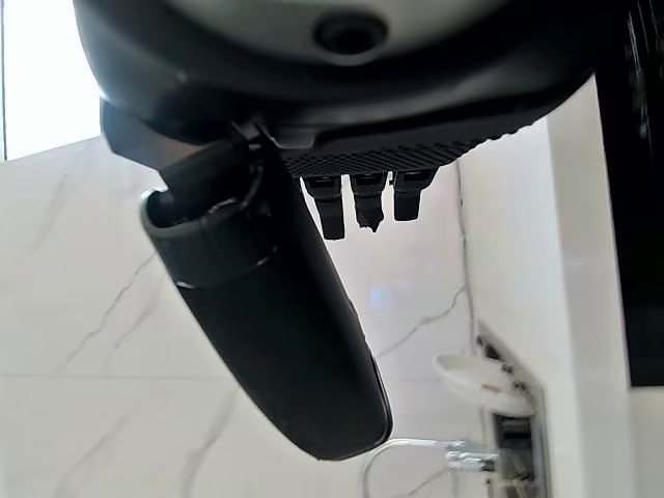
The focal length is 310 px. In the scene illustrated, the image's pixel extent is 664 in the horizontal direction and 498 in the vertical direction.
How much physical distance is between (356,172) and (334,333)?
41 millimetres

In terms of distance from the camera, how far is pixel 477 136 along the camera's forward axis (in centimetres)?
5.9

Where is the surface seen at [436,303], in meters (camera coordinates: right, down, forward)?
(0.254, 0.105, 0.751)

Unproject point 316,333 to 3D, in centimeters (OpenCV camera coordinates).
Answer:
(-0.3, 1.7, 7.1)

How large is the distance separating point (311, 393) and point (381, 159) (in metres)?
0.06

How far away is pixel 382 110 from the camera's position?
0.05 meters

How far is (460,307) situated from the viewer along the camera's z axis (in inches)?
28.85

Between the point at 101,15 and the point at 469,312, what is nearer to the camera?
the point at 101,15

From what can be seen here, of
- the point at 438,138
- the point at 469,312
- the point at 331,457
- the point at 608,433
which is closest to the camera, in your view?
the point at 438,138

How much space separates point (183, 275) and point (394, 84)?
0.165 feet

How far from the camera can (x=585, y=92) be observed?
10.38 inches

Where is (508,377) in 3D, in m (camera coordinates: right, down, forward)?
(0.281, 0.184, 0.492)

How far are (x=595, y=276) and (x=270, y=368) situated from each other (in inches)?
12.06

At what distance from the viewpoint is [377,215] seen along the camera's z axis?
6.42 inches

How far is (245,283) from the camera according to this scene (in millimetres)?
62

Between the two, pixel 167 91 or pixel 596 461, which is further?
pixel 596 461

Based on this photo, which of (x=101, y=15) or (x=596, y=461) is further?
(x=596, y=461)

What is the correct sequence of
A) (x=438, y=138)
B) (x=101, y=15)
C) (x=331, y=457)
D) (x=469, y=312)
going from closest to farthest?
(x=101, y=15) → (x=438, y=138) → (x=331, y=457) → (x=469, y=312)

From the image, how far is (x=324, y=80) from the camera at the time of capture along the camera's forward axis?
4.6 centimetres

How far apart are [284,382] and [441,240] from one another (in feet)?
2.41

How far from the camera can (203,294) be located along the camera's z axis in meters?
0.06

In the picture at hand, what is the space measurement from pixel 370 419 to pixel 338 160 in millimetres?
67

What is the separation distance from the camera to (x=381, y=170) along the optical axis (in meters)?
0.08
